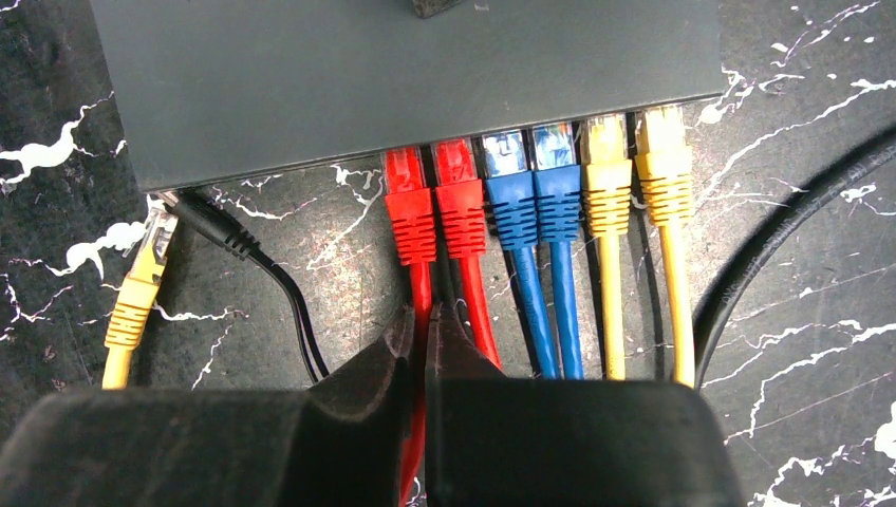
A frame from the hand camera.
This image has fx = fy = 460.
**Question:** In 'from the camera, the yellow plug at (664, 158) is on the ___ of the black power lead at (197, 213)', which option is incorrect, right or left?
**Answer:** left

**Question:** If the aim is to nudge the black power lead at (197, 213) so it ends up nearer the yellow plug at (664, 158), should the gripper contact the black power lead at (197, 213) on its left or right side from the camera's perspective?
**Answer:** left

